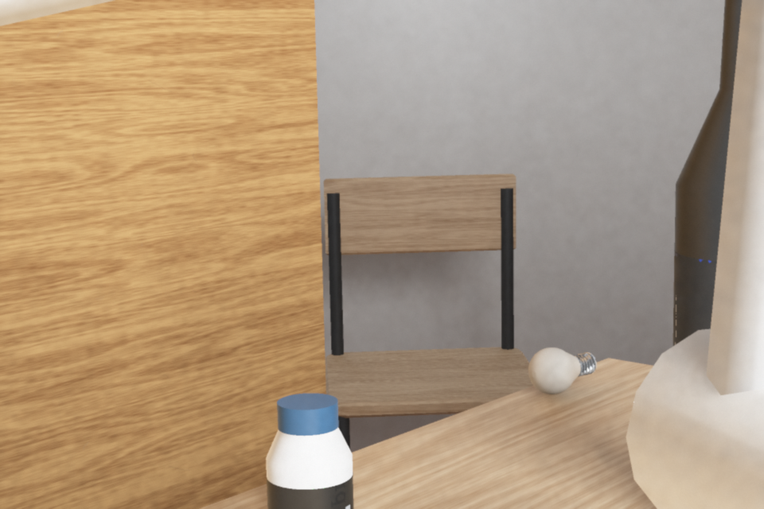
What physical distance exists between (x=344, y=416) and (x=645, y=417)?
2.08 meters

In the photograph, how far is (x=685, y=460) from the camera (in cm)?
47.0

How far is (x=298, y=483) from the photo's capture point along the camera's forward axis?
0.64 metres

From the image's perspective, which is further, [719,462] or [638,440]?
[638,440]

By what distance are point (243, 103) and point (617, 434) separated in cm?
50.8

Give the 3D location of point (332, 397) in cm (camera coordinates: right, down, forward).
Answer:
(-2.5, 7.1, 65.8)

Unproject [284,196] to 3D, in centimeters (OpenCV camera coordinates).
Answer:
(-9.4, -5.5, 127.1)

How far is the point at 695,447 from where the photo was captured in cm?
46.6

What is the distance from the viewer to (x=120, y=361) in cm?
114.2

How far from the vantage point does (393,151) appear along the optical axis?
346.3cm

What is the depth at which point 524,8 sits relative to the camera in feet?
11.22

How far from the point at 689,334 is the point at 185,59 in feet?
2.00

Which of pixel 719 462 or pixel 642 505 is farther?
pixel 642 505

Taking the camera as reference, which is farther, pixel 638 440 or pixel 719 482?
pixel 638 440

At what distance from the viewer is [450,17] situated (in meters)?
3.41

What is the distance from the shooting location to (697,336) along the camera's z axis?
0.51 m

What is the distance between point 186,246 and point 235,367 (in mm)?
133
